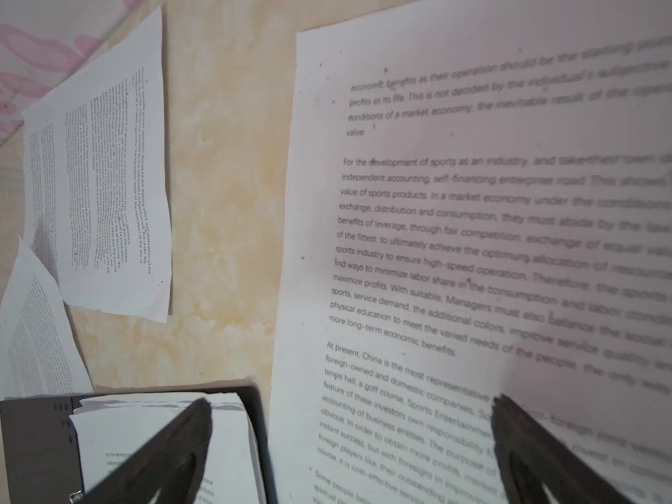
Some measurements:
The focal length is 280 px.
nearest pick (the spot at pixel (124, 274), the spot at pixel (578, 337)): The spot at pixel (578, 337)
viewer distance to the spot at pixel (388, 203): 124mm
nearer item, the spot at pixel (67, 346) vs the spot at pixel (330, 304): The spot at pixel (330, 304)
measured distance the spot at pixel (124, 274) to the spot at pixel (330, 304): 196mm
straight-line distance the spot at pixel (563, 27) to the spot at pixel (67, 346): 432mm
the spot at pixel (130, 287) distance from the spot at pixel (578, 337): 284mm
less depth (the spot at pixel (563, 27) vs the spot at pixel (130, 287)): The spot at pixel (563, 27)
